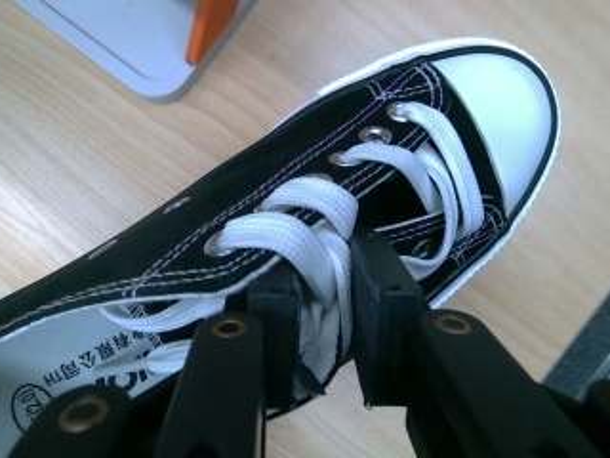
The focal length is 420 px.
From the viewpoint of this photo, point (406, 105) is 12.9 centimetres away.
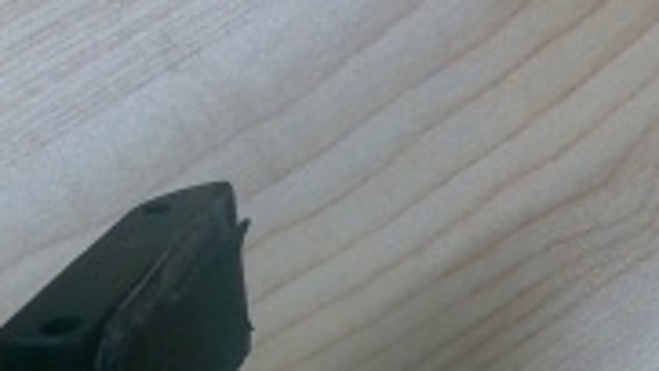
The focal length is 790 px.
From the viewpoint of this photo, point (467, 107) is 16.2 centimetres away.
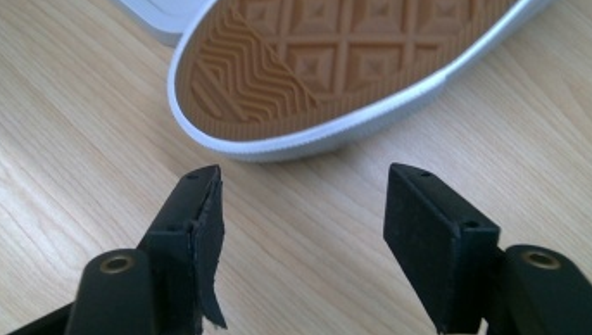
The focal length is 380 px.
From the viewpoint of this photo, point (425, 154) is 19.8 centimetres away.
